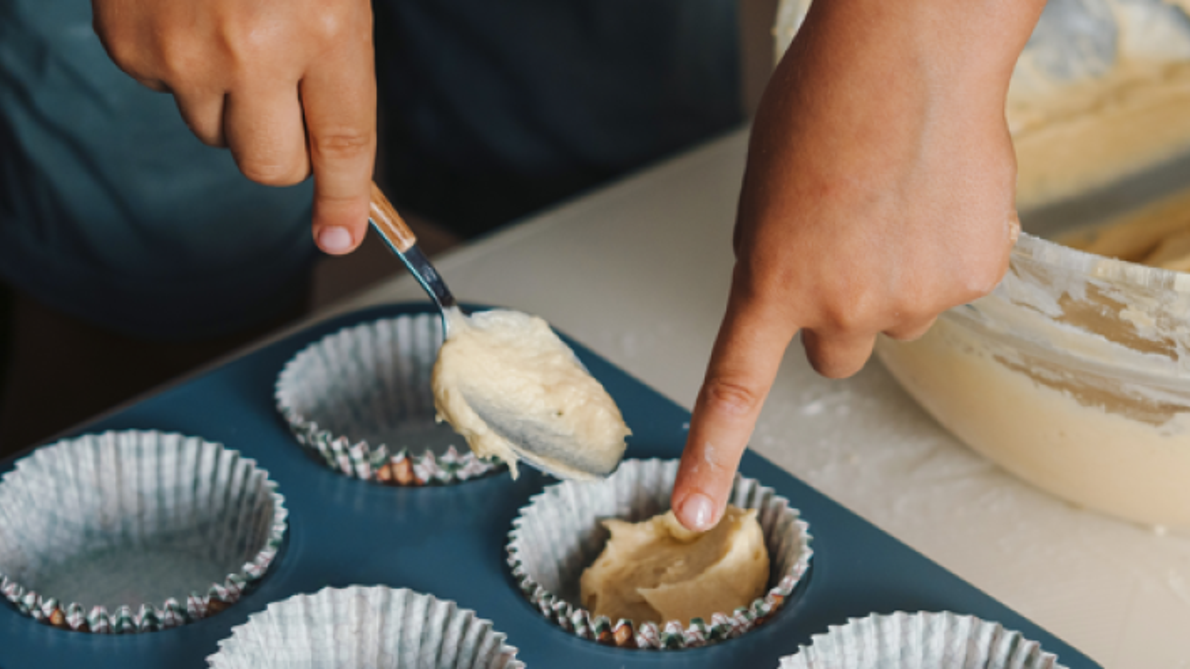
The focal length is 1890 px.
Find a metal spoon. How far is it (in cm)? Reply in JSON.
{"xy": [492, 412], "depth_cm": 39.6}
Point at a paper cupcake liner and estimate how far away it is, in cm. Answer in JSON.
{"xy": [129, 529], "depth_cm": 42.8}
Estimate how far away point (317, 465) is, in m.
0.423
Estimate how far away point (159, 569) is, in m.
0.418
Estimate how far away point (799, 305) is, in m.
0.325
